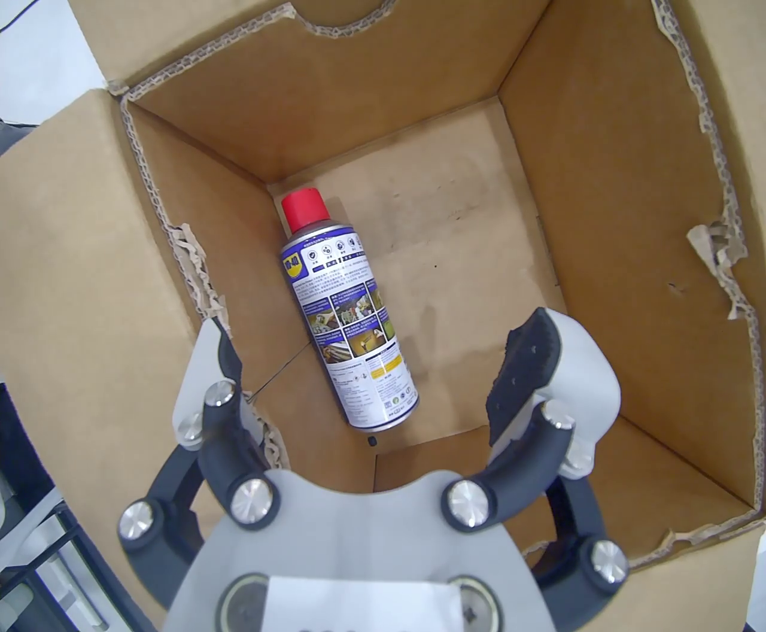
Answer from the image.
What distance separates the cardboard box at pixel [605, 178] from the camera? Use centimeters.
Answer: 15.7 centimeters
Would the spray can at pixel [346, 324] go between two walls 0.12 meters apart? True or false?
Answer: true
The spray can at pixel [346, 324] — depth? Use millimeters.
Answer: 206 millimeters
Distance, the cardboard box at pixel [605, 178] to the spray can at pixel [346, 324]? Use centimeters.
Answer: 18.6 centimeters
